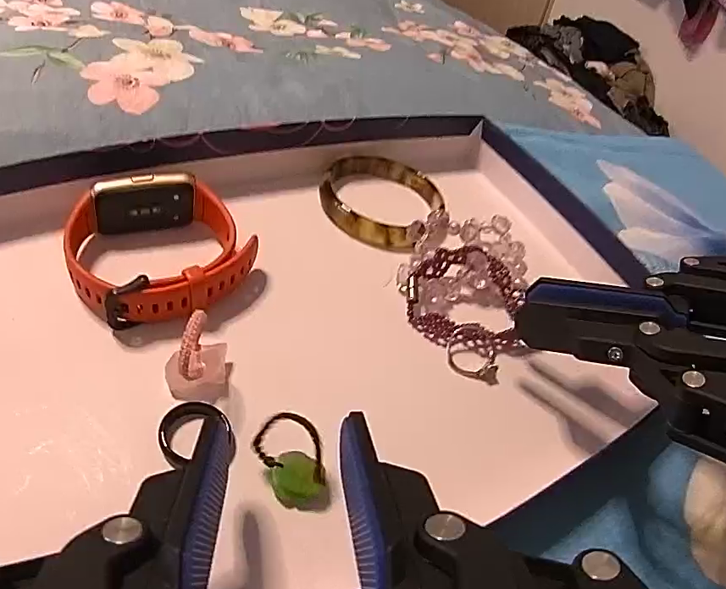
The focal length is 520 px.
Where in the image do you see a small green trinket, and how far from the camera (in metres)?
(295, 479), 0.140 metres

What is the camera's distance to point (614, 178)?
352 millimetres

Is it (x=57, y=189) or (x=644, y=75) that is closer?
(x=57, y=189)

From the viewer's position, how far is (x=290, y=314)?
190mm

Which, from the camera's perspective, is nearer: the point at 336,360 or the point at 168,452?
the point at 168,452

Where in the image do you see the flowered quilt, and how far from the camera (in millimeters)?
[109,7], 564 millimeters

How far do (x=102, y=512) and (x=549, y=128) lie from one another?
0.628 metres

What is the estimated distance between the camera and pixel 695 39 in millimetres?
1239

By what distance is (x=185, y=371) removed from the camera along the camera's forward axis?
0.504ft

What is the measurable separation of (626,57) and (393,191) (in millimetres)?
1602

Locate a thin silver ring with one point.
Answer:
(473, 362)

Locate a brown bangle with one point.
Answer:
(380, 201)

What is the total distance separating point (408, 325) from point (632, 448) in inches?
4.25

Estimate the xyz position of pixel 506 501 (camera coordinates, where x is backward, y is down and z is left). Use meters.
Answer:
(-0.159, 0.068, -0.049)

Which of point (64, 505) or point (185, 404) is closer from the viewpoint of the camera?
point (64, 505)

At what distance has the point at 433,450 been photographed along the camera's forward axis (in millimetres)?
166

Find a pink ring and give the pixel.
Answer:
(198, 358)

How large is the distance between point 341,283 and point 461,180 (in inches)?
4.69

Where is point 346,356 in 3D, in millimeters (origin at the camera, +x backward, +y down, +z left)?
(-184, 22, 6)

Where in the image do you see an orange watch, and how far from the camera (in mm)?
(152, 252), 193 mm

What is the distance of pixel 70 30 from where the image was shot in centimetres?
42.2

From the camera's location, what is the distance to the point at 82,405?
0.143 meters

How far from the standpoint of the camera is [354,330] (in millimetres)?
193
